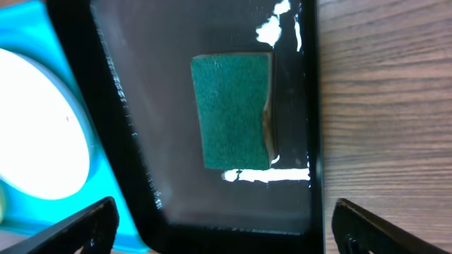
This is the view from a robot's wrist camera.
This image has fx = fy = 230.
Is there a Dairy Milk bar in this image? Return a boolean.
False

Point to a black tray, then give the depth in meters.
<163, 106>, 0.216m

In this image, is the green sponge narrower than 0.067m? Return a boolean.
True

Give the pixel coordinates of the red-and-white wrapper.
No red-and-white wrapper visible

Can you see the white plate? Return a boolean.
True

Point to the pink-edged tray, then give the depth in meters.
No pink-edged tray visible

